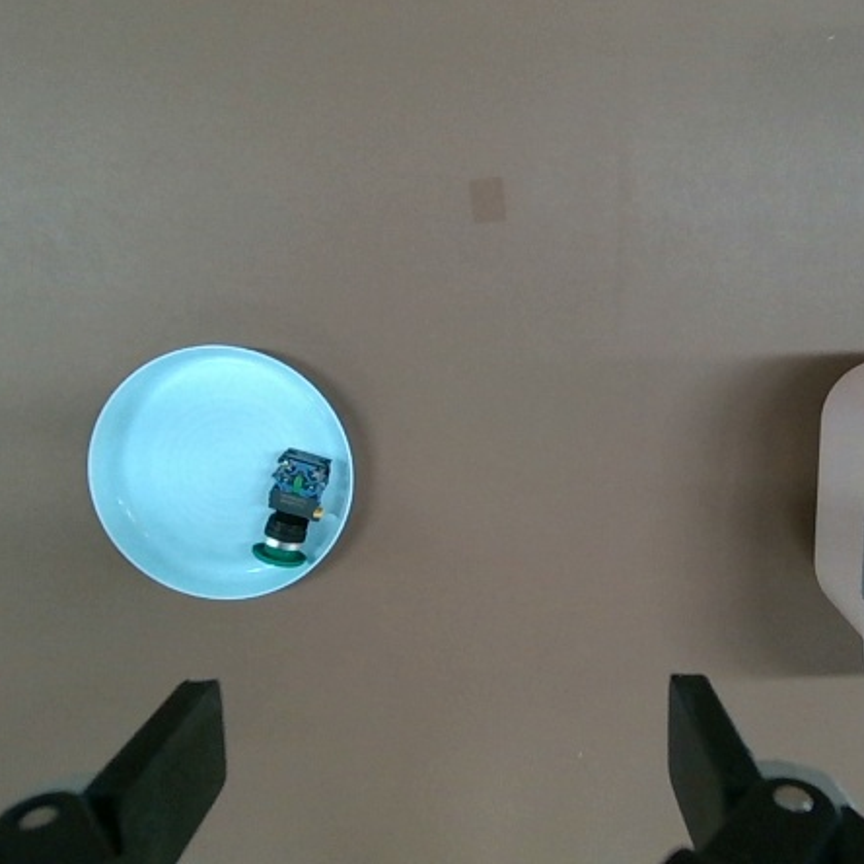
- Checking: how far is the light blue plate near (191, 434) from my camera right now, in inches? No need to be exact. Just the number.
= 21
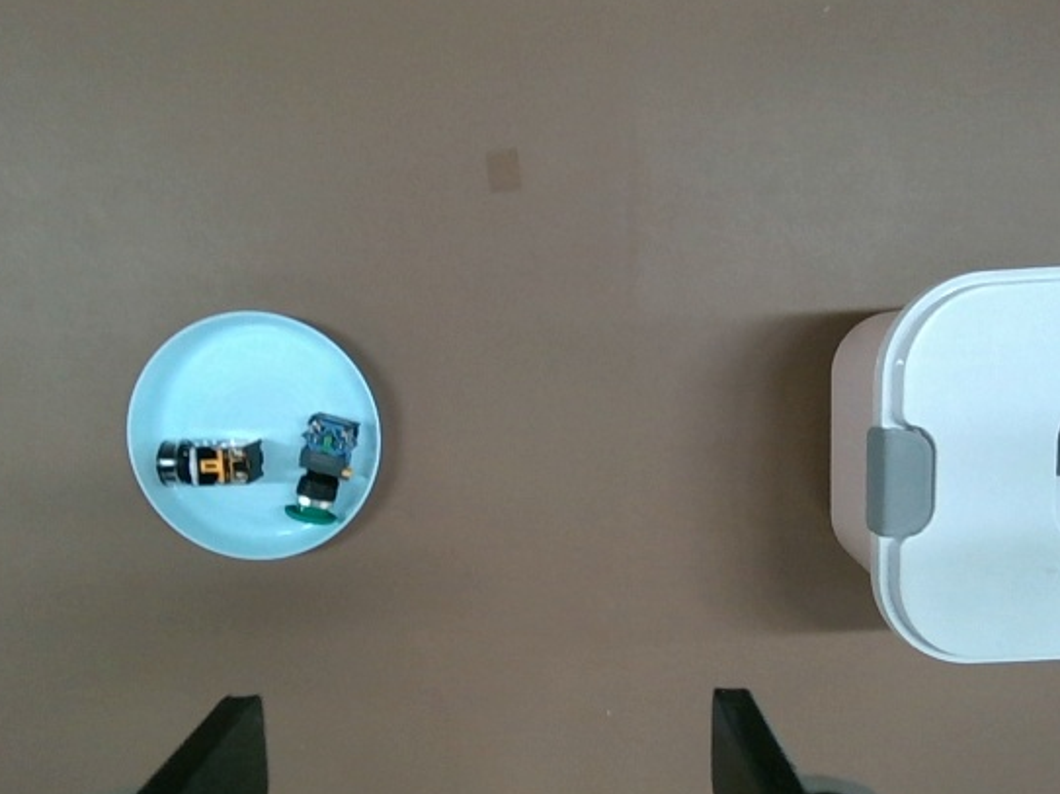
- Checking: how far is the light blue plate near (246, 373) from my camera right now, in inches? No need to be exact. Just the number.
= 22
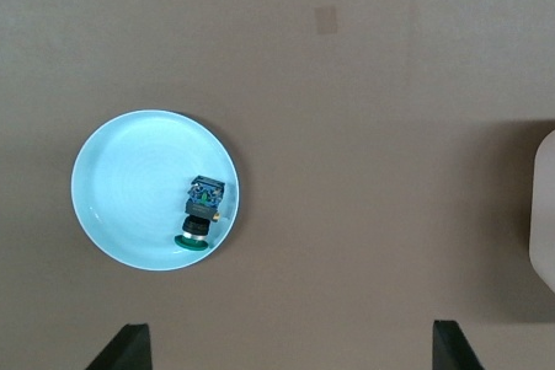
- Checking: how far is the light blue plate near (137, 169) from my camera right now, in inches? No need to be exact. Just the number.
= 21
